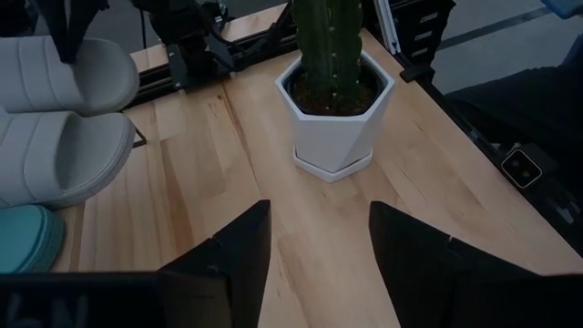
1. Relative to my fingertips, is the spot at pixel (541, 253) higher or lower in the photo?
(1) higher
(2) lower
2
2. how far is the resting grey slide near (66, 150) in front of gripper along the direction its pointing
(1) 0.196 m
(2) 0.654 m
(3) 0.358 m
1
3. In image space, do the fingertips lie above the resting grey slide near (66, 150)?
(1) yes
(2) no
2
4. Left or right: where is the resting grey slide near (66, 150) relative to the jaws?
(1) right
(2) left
2
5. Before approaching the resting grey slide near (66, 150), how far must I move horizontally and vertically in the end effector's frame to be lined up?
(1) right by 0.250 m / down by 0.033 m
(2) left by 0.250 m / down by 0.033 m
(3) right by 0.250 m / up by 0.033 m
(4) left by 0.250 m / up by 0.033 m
2
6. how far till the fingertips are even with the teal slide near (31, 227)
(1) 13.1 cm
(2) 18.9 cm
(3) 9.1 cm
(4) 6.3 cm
1
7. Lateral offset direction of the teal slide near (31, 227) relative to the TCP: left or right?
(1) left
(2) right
1
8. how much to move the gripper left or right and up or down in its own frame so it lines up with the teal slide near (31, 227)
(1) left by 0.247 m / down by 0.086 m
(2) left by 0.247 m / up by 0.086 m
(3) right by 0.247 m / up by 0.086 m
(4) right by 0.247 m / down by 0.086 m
1
